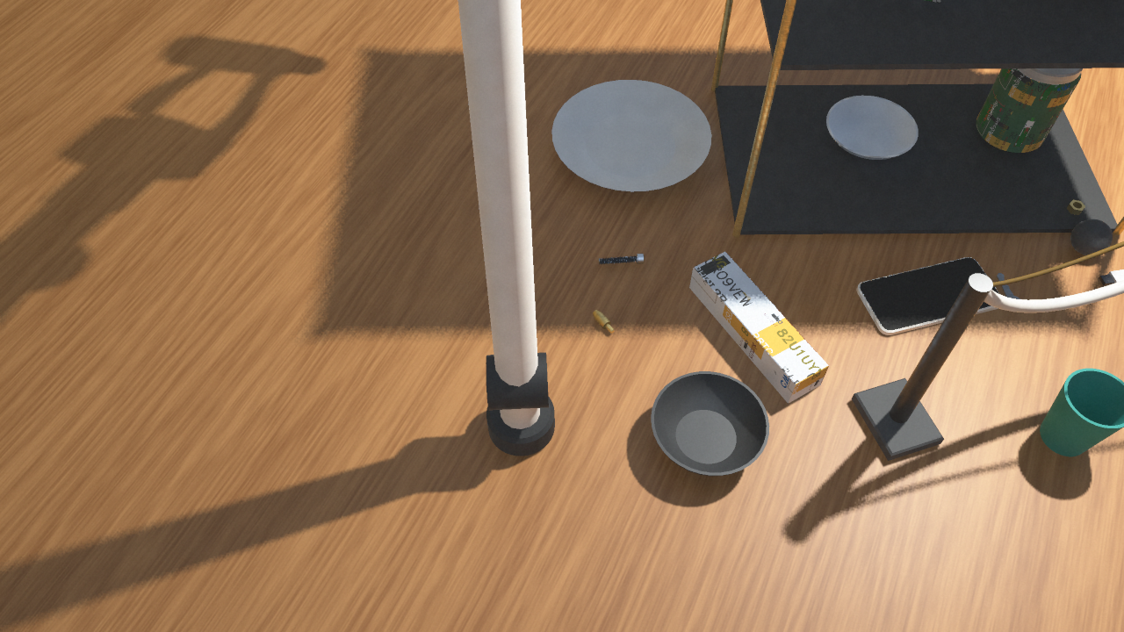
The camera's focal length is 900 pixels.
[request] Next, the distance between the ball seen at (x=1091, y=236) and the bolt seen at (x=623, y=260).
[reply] Approx. 21.2 inches.
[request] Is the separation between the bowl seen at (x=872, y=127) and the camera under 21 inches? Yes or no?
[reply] No.
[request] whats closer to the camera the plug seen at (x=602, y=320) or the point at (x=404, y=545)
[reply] The point at (x=404, y=545).
